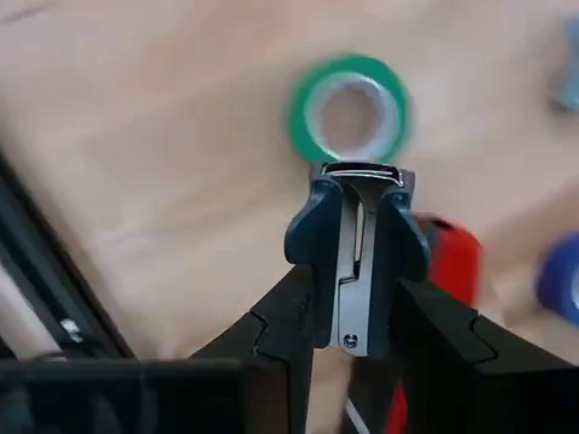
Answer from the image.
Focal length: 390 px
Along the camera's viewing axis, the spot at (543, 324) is 10.3in out.
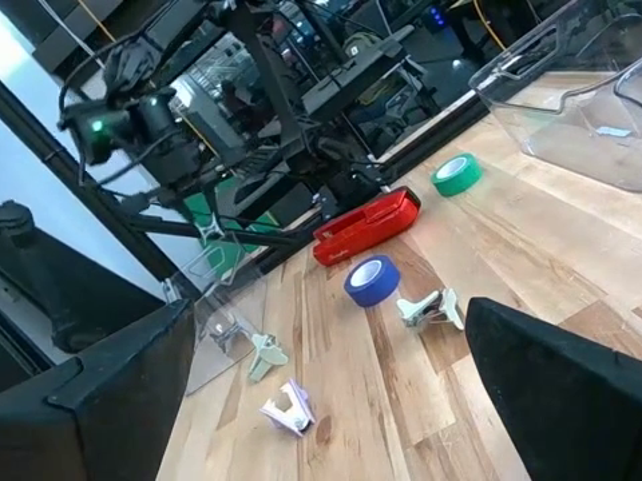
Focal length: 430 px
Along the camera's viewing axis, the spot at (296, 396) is 16.2in out.
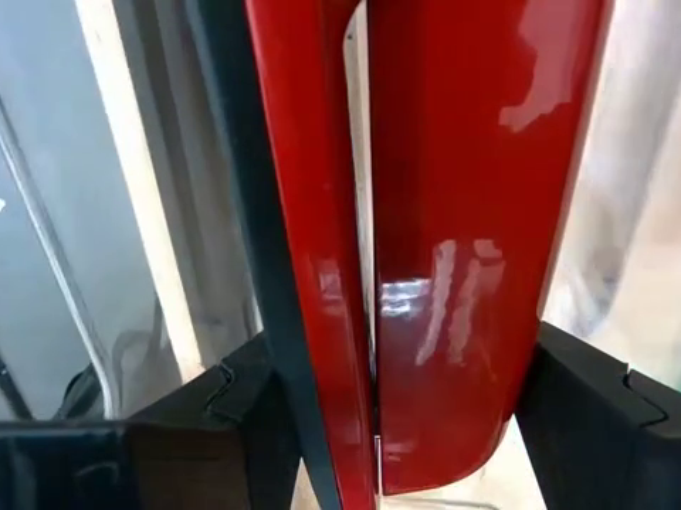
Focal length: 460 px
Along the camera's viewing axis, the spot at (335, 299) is 2.4in out.
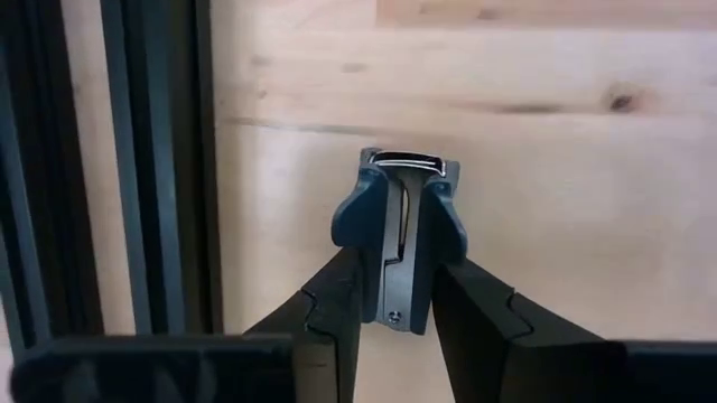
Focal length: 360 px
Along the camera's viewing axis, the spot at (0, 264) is 4.7in out.
